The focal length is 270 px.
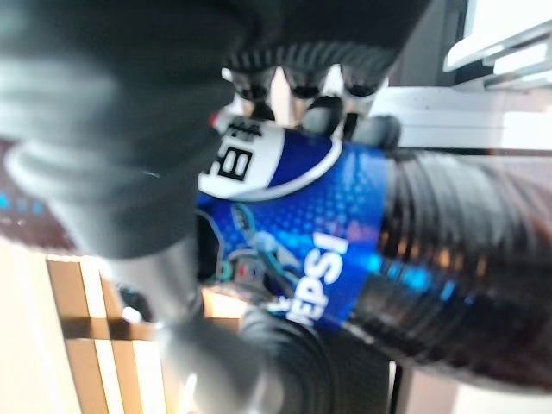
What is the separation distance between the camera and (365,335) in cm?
9.8

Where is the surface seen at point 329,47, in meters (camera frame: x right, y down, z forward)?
(0.016, -0.041, 0.065)

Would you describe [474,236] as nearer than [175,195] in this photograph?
No

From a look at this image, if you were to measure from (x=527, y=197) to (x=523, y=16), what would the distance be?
0.17 m

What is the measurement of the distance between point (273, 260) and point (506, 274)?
0.225 feet

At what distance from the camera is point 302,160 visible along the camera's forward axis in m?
0.10

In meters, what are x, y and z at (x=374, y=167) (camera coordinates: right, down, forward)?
(0.038, -0.018, 0.093)

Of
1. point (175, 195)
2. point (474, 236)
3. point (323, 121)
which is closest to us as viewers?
point (175, 195)

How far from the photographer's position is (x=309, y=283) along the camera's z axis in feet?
0.30

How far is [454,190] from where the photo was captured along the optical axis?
3.42 inches

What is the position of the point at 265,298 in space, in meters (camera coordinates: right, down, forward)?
(0.001, 0.029, 0.099)

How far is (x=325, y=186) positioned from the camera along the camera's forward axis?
9.1 centimetres

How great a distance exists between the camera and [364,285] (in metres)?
0.09

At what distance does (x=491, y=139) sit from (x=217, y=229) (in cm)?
35.5

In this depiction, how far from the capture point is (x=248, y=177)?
96mm

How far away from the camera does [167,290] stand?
3.08 inches

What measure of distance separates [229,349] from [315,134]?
84 millimetres

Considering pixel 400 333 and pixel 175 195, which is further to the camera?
pixel 400 333

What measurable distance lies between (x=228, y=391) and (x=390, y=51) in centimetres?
11.3

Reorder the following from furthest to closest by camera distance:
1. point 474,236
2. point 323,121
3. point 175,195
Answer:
1. point 323,121
2. point 474,236
3. point 175,195

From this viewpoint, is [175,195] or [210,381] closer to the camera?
[175,195]

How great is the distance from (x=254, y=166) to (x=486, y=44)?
0.735 feet

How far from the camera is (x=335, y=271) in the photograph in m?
0.09
